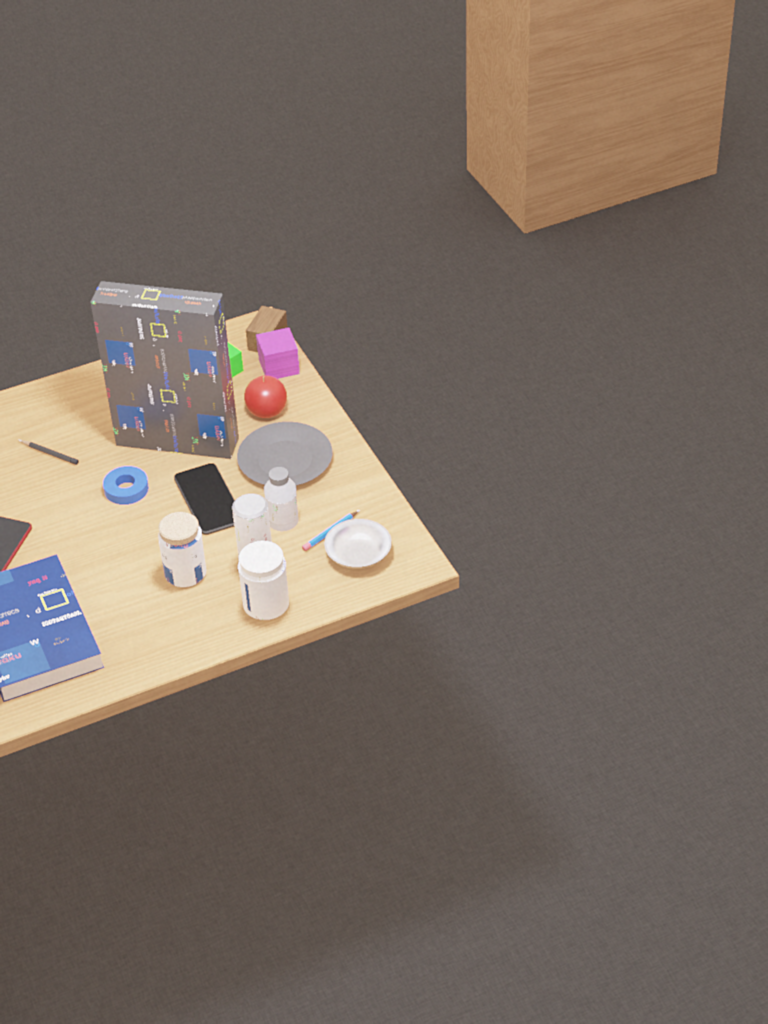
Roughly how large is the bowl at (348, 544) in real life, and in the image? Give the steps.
True span ≈ 10.1 cm
Edge pixels: (325, 544), (390, 544)
Span in the image = 390 − 325 = 65 px
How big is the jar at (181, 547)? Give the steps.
True span ≈ 11.4 cm
Edge pixels: (176, 513), (188, 585)
Span in the image = √((188 − 176)² + (585 − 513)²) = 73 px
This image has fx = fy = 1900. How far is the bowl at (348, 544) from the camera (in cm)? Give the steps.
Depth = focal length × true span ÷ span in the image = 1900 × 10.1 ÷ 65 = 295.2 cm
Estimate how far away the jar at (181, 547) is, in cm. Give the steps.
Depth = focal length × true span ÷ span in the image = 1900 × 11.4 ÷ 73 = 296.7 cm
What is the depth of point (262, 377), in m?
3.149
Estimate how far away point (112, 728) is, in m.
3.643
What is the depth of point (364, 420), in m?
4.252
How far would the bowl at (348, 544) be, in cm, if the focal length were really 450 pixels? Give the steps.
Depth = focal length × true span ÷ span in the image = 450 × 10.1 ÷ 65 = 69.9 cm
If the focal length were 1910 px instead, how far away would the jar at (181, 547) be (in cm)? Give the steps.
Depth = focal length × true span ÷ span in the image = 1910 × 11.4 ÷ 73 = 298.3 cm
